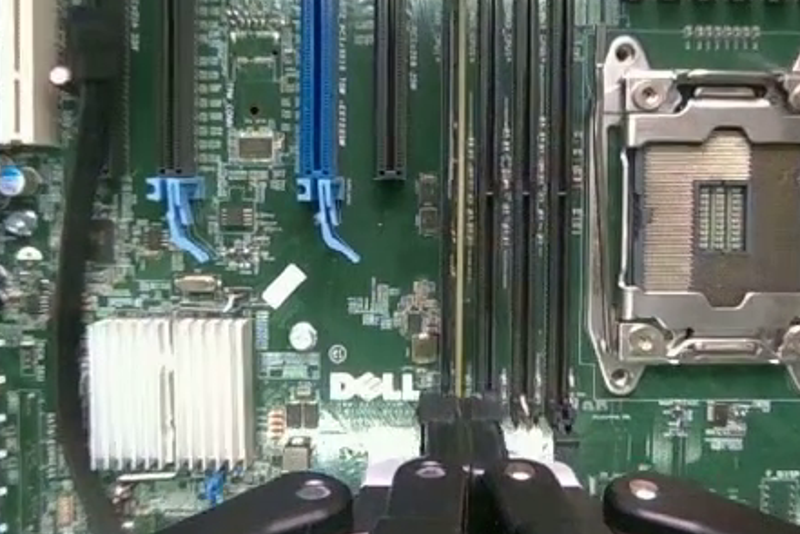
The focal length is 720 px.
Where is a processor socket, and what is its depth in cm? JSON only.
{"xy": [724, 213], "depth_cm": 20.9}
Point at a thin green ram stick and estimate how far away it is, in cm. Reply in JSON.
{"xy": [461, 126], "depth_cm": 20.7}
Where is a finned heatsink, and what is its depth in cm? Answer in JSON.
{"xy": [169, 391], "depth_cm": 20.5}
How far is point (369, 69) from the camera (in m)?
0.209
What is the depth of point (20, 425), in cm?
21.2
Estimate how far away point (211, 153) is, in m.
0.210
